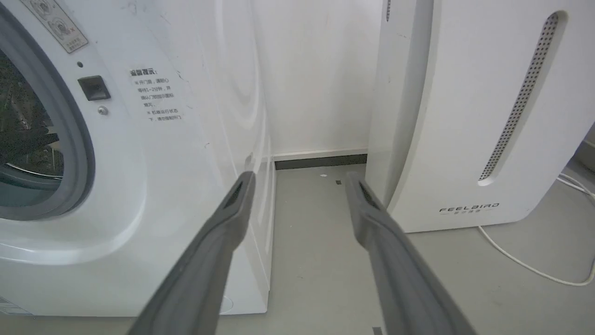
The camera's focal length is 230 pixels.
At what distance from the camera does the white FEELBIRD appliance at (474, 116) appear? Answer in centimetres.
roughly 39 centimeters
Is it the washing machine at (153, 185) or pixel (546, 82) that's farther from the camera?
pixel (546, 82)
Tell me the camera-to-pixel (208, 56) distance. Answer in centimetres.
roughly 24 centimeters
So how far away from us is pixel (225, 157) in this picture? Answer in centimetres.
roughly 27 centimeters
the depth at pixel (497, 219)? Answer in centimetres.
roughly 58 centimeters
